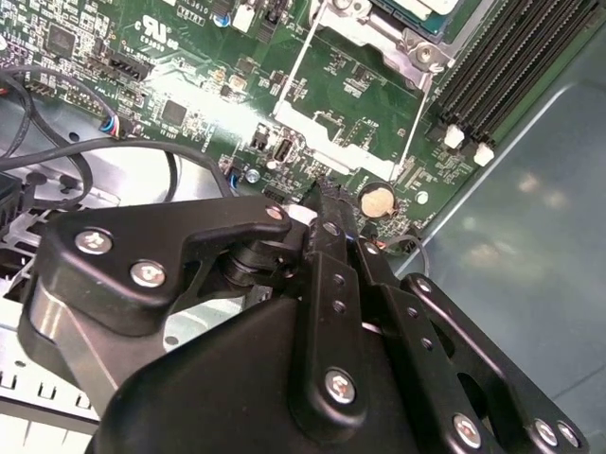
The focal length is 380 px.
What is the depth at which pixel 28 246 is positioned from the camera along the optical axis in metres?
0.19

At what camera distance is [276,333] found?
76mm

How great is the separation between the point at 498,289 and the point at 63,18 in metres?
0.23

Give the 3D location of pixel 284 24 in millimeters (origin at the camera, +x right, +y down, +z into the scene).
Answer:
(-8, -93, 173)

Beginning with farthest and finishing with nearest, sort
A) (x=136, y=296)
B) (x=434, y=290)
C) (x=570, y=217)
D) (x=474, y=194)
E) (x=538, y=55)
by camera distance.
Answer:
(x=474, y=194) → (x=538, y=55) → (x=570, y=217) → (x=434, y=290) → (x=136, y=296)

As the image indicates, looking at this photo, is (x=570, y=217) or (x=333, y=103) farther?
(x=333, y=103)

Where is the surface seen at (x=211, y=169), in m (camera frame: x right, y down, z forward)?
(-0.046, -0.029, 0.194)

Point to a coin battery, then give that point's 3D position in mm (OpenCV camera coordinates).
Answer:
(376,200), at (44, -14, 220)

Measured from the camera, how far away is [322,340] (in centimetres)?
7.1

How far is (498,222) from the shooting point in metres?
0.19

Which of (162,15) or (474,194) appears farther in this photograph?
(474,194)

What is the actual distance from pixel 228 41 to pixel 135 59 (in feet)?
0.15

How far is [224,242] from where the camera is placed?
0.10 meters

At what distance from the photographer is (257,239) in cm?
10.8

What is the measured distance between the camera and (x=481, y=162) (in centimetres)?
19.3

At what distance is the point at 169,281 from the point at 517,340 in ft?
0.46

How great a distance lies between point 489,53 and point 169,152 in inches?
6.81

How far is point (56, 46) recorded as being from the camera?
0.581ft
